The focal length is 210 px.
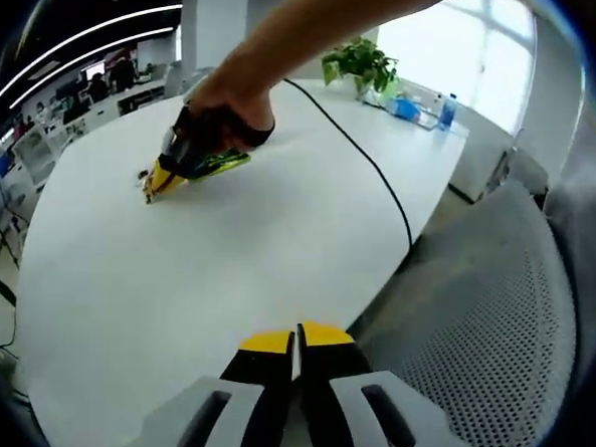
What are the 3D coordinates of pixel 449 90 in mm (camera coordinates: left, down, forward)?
(-1507, -1312, 1391)

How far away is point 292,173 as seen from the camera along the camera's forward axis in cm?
33.3

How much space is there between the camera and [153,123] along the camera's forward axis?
520mm

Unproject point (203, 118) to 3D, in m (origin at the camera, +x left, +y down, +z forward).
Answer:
(0.108, -0.122, 0.207)

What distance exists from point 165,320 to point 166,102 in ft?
3.283

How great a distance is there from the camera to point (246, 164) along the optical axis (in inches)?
13.50

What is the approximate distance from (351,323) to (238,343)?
100 mm

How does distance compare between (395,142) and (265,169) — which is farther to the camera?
(395,142)

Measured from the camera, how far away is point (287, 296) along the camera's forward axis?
0.619ft

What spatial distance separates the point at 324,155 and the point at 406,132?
42.6 cm

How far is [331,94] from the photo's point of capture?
35.05 inches

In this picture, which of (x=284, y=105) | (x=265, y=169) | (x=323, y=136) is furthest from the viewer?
(x=284, y=105)

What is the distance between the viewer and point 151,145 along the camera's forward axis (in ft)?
1.298

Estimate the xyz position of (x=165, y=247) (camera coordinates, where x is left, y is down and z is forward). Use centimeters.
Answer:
(15.2, 2.7, 21.0)

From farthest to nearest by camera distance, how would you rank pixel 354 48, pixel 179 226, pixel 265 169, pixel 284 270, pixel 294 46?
pixel 354 48 → pixel 265 169 → pixel 179 226 → pixel 284 270 → pixel 294 46

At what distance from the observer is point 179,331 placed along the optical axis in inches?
5.86

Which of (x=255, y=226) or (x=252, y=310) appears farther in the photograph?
(x=255, y=226)

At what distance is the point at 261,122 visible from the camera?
0.202 m

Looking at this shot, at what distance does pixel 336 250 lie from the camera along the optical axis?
0.232 m

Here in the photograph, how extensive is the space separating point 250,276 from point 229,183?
0.161 meters

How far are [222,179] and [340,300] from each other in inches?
9.46

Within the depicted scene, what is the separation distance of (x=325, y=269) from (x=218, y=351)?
0.130m

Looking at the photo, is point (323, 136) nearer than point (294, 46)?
No
